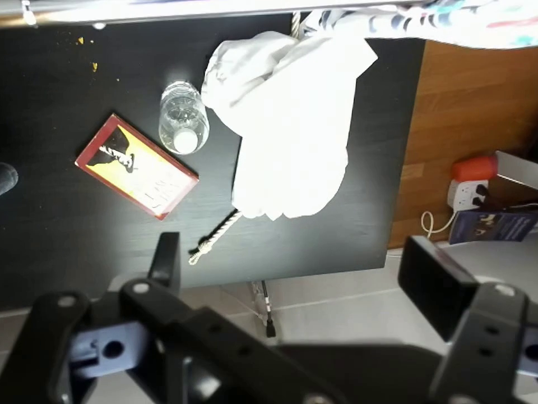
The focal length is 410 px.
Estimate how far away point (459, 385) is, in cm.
7.3
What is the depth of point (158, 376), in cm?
10.5
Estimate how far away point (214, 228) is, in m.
0.78
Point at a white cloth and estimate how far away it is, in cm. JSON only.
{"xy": [278, 86], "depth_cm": 60.4}
